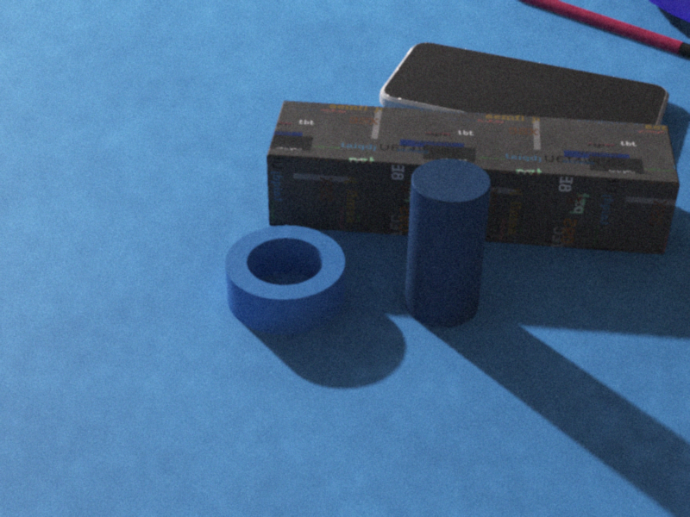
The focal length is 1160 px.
[request] How far into the scene is the box seen at (521, 158), counting from the camera? Answer in a sentence.
[reply] That's 20.1 inches.
[request] Range to the phone seen at (517, 88)? Answer in a sentence.
[reply] I'd estimate 24.5 inches.
[request] Distance of the spot at (543, 112) from the lens? Tell me briefly.
[reply] Estimated at 23.7 inches.
[request] Estimate the distance from the camera to the spot at (650, 208). Tell me briefly.
[reply] Estimated at 19.9 inches.
[request] For this image, determine the depth of the cylinder seen at (446, 241). Tell me briefly.
[reply] Close to 17.8 inches.
[request] Figure out whether the spot at (675, 364) or the spot at (384, 93) is nearer the camera. Answer in a sentence.
[reply] The nearer one is the spot at (675, 364).
[request] What's the camera depth reading for the spot at (435, 355)? Tell me briefly.
[reply] 18.4 inches or so.
[request] What depth does the camera see the spot at (27, 470) at? Answer in a sentence.
[reply] The spot at (27, 470) sits about 16.5 inches away.
